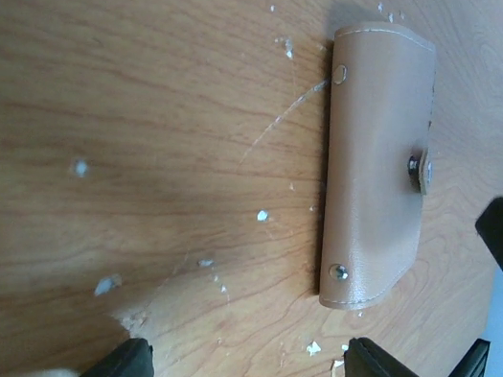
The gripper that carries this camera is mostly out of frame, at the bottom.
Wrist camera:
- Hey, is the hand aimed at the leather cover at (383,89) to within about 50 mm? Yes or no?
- no
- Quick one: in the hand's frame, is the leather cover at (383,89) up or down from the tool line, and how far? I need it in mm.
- up by 59 mm
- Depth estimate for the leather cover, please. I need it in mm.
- 136 mm
